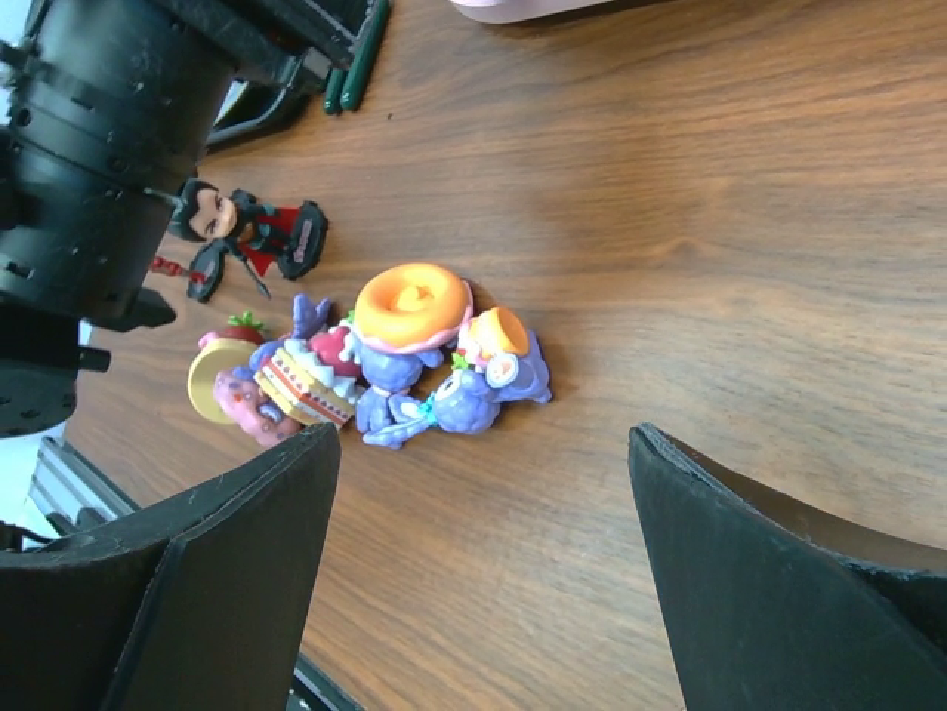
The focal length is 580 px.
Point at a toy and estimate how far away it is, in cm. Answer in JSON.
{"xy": [261, 233], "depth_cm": 39.5}
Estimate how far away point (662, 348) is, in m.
0.237
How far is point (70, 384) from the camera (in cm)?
22.7
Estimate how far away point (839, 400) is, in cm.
19.4
